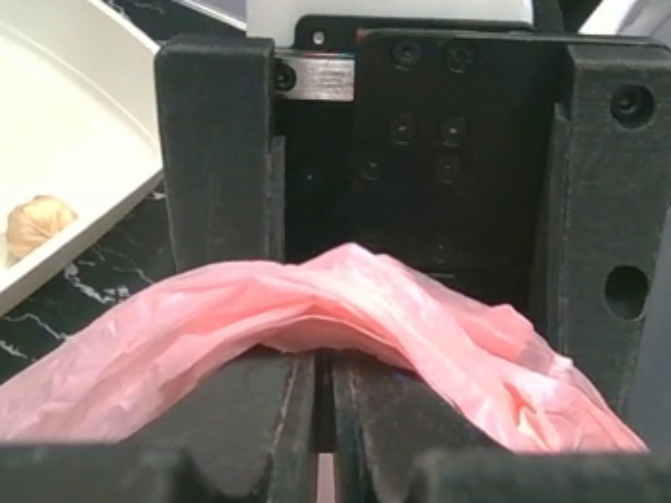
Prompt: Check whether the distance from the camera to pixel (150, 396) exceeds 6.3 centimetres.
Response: yes

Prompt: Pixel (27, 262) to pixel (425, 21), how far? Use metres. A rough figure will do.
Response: 0.38 metres

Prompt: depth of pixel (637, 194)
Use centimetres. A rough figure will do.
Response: 15 centimetres

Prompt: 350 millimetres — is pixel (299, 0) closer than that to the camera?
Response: yes

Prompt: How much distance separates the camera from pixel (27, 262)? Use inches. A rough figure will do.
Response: 19 inches

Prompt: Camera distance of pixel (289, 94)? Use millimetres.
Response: 164 millimetres

